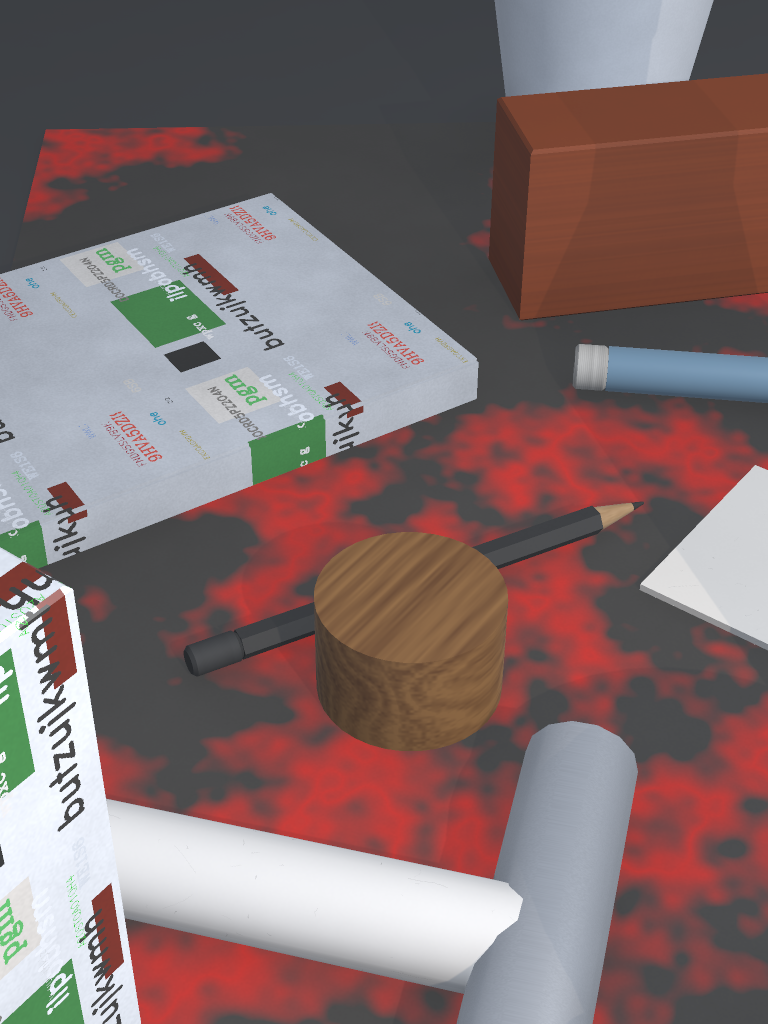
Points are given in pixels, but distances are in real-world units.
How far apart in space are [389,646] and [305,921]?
0.075 m

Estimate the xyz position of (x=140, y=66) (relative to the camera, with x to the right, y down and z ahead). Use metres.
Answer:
(-0.109, -0.199, 0.726)

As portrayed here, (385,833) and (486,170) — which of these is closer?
(385,833)

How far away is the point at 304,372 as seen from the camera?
51.0cm

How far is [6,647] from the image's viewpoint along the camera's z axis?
0.686 feet

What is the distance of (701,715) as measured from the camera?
0.417 m

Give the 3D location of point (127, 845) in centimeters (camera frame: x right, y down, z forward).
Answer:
(-5.6, 7.2, 35.2)

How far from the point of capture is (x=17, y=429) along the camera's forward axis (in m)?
0.485

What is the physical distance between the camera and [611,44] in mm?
593

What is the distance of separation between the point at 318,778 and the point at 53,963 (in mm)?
155

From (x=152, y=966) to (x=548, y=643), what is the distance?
0.140 meters

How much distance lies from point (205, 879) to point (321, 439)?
180 millimetres

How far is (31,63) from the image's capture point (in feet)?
2.387

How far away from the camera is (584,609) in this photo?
1.469 ft

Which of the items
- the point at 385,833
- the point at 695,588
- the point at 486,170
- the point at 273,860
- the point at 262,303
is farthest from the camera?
the point at 486,170

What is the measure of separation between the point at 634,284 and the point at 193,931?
0.297 meters

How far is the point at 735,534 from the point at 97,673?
0.610 feet

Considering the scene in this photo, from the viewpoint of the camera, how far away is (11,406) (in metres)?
0.495

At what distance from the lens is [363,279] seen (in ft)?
1.814

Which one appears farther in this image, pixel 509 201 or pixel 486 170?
pixel 486 170

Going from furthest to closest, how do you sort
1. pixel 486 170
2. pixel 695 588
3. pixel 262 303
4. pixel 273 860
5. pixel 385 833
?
pixel 486 170 > pixel 262 303 > pixel 695 588 > pixel 385 833 > pixel 273 860

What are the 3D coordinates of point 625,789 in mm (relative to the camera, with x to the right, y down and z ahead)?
(55, 64, 371)
